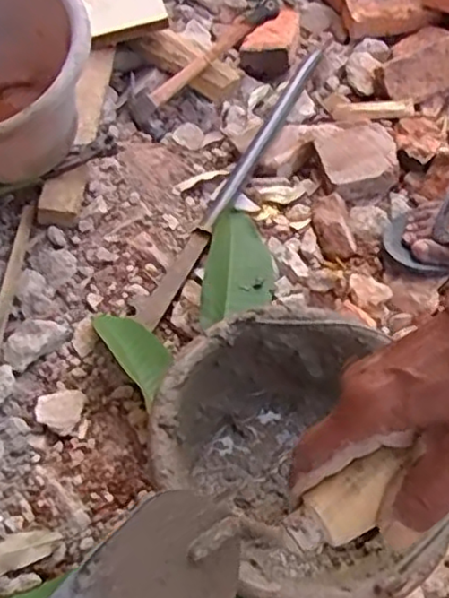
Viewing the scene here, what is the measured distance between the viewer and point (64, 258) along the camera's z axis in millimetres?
801

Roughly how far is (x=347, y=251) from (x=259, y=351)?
283mm

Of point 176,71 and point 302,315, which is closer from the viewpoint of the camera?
point 302,315

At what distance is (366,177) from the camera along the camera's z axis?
89.8 centimetres

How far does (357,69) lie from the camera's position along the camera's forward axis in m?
1.05

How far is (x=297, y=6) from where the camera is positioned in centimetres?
115.3

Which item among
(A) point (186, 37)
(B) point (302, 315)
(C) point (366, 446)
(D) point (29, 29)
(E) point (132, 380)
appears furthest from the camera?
(A) point (186, 37)

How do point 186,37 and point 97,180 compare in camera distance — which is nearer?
point 97,180

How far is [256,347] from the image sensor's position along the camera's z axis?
2.019 feet

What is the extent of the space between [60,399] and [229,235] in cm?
29.1

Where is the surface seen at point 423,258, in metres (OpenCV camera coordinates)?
(0.247, -0.051, 0.837)

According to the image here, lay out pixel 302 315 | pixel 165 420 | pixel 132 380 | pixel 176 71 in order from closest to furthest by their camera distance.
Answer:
pixel 165 420, pixel 302 315, pixel 132 380, pixel 176 71

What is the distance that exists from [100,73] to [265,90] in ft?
0.84

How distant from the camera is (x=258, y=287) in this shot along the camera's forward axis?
804 millimetres

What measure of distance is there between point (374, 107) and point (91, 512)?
2.364 feet

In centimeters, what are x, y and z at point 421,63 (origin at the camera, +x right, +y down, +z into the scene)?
(29.8, -35.7, 101.1)

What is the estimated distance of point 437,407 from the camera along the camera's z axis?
0.28m

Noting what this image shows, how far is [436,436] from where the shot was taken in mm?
293

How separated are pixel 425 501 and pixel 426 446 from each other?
2.3 centimetres

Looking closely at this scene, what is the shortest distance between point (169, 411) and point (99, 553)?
0.23 metres

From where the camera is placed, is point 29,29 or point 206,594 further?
point 29,29

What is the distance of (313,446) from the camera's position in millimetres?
312

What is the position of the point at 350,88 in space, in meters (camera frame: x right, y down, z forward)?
(0.199, -0.332, 1.048)
